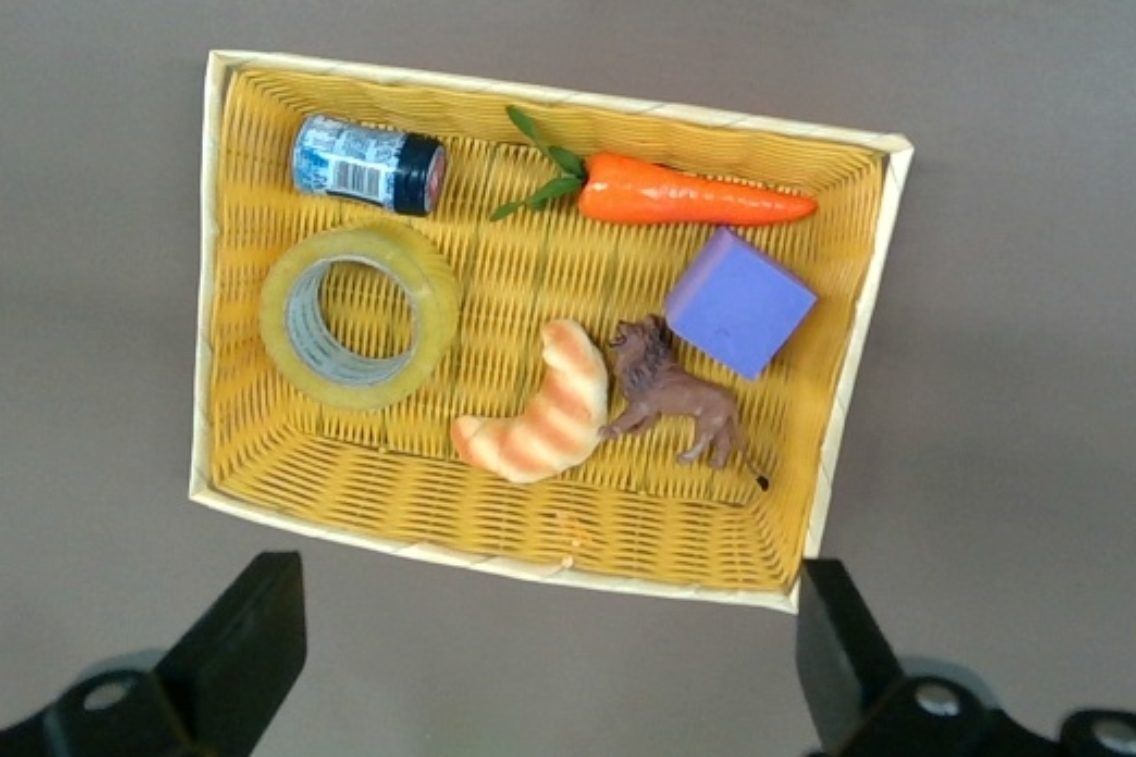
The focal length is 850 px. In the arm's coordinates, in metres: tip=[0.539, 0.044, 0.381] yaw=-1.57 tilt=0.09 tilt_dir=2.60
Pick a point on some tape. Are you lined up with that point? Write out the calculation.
Tape: at (307, 353)
Where the gripper would land: (618, 252)
Gap right in the image ≈ -0.192 m
Gap up in the image ≈ -0.058 m
Image right, in the arm's axes = (cos(yaw), sin(yaw)) = (cos(-1.57), sin(-1.57)) = (0.001, -1.000)
Image up, in the arm's axes = (-sin(yaw), cos(yaw)) = (1.000, 0.001)
Move = gap right × image right + gap up × image up = -0.192 × (0.001, -1.000) + (-0.058) × (1.000, 0.001) = (-0.058, 0.192) m
Goal = tip + move = (0.539, 0.044) + (-0.058, 0.192) = (0.481, 0.236) m
Length of the move = √((-0.058)² + 0.192²) = 0.201 m
Lined up (within 0.02 m)? 0.201 ≥ 0.02, so no
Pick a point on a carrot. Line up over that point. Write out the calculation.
Carrot: at (625, 190)
Where the gripper would land: (618, 252)
Gap right in the image ≈ 0.005 m
Gap up in the image ≈ 0.042 m
Image right, in the arm's axes = (cos(yaw), sin(yaw)) = (cos(-1.57), sin(-1.57)) = (0.001, -1.000)
Image up, in the arm's axes = (-sin(yaw), cos(yaw)) = (1.000, 0.001)
Move = gap right × image right + gap up × image up = 0.005 × (0.001, -1.000) + 0.042 × (1.000, 0.001) = (0.042, -0.005) m
Goal = tip + move = (0.539, 0.044) + (0.042, -0.005) = (0.581, 0.039) m
Length of the move = √(0.042² + (-0.005)²) = 0.042 m
Lined up before moving (within 0.02 m)? 0.042 ≥ 0.02, so no
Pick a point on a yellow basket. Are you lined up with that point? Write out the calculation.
Yellow basket: at (640, 523)
Where the gripper would land: (618, 252)
Gap right in the image ≈ 0.014 m
Gap up in the image ≈ -0.175 m
Image right, in the arm's axes = (cos(yaw), sin(yaw)) = (cos(-1.57), sin(-1.57)) = (0.001, -1.000)
Image up, in the arm's axes = (-sin(yaw), cos(yaw)) = (1.000, 0.001)
Move = gap right × image right + gap up × image up = 0.014 × (0.001, -1.000) + (-0.175) × (1.000, 0.001) = (-0.175, -0.014) m
Goal = tip + move = (0.539, 0.044) + (-0.175, -0.014) = (0.364, 0.030) m
Length of the move = √((-0.175)² + (-0.014)²) = 0.176 m
Lined up (within 0.02 m)? 0.176 ≥ 0.02, so no
